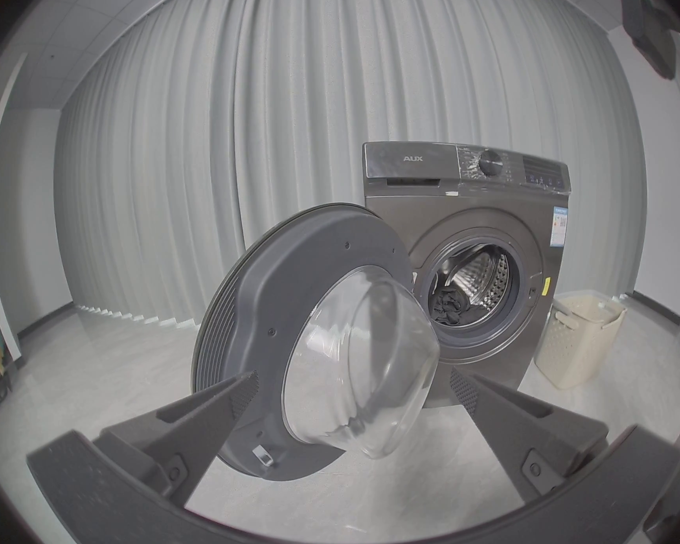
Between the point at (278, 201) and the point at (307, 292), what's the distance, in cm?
approx. 88.5 centimeters
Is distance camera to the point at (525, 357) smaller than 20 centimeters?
no
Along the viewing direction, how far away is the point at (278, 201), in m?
approx. 0.959 meters
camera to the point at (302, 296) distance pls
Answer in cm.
approx. 19.7 centimeters
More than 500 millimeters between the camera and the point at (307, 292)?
no
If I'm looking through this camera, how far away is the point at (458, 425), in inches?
approx. 21.0 inches
